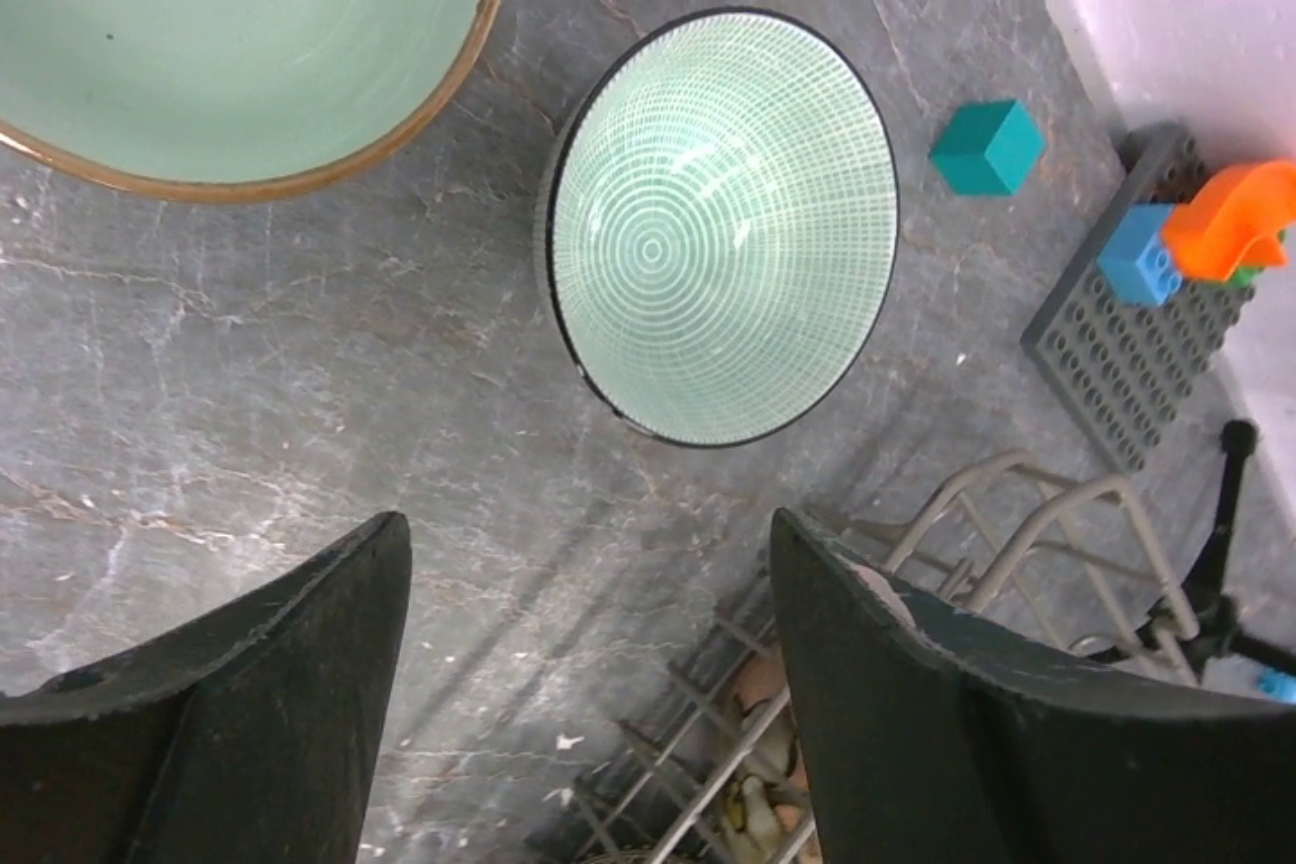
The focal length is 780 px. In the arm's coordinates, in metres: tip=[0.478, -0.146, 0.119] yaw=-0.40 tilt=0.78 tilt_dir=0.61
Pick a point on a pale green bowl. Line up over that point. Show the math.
Pale green bowl: at (720, 180)
Where the gripper would land: (430, 422)
Gap right in the image ≈ 0.079 m
Gap up in the image ≈ 0.070 m
Image right, in the arm's axes = (cos(yaw), sin(yaw)) = (cos(-0.40), sin(-0.40)) = (0.921, -0.389)
Image up, in the arm's axes = (-sin(yaw), cos(yaw)) = (0.389, 0.921)
Move = gap right × image right + gap up × image up = 0.079 × (0.921, -0.389) + 0.070 × (0.389, 0.921) = (0.100, 0.034) m
Goal = tip + move = (0.478, -0.146) + (0.100, 0.034) = (0.578, -0.112) m
Length of the move = √(0.100² + 0.034²) = 0.106 m
Already lined up (within 0.02 m)? 0.106 ≥ 0.02, so no
